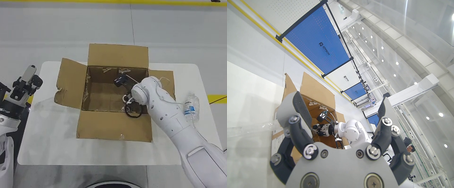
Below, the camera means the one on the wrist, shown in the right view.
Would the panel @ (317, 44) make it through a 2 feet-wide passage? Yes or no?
no

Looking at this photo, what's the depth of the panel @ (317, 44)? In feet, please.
6.4 feet

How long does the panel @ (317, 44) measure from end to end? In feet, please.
4.5 feet

